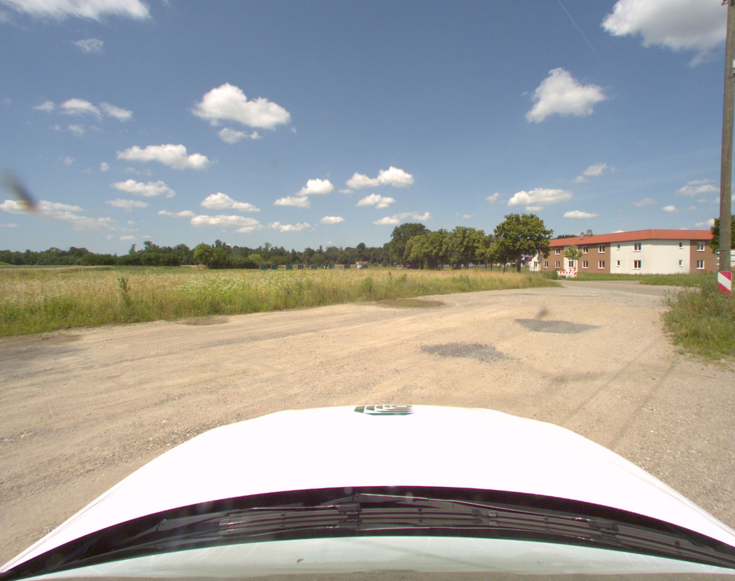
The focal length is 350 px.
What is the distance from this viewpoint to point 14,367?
6348 millimetres

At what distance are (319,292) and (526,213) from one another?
4743 cm

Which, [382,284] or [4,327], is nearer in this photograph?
[4,327]

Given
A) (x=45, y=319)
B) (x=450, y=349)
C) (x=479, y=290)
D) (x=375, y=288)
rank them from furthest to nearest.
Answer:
(x=479, y=290) > (x=375, y=288) > (x=45, y=319) > (x=450, y=349)

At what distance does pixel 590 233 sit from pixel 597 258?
7023 millimetres

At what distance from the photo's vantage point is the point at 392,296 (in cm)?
1846

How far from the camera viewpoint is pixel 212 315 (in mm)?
12053

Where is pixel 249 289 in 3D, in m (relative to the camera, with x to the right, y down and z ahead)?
(-5.20, -0.08, 15.86)

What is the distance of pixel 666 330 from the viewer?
7.89 meters

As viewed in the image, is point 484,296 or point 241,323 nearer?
point 241,323

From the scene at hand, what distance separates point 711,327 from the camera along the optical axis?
264 inches

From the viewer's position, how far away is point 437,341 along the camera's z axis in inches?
290

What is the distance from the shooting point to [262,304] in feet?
44.8

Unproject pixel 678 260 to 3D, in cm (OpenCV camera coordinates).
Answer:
(4780, -453, 5278)

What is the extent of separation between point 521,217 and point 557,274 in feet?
43.9

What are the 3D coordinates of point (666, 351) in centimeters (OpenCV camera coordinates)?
(524, 105, 610)

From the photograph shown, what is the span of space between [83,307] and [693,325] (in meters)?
15.1

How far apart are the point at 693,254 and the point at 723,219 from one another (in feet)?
104

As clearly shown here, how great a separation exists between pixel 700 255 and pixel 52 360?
244 ft

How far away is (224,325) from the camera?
408 inches

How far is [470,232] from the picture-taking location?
78621 millimetres

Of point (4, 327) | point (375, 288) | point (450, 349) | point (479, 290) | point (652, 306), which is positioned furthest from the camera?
point (479, 290)
